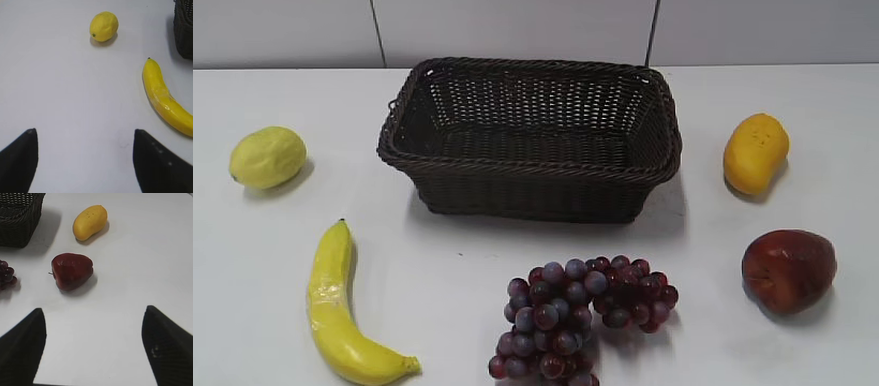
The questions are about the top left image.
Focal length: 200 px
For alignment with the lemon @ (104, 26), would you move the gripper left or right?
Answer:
right
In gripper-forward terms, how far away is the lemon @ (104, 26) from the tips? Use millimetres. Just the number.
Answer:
370
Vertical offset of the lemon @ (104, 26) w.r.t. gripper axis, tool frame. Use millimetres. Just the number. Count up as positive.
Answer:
+53
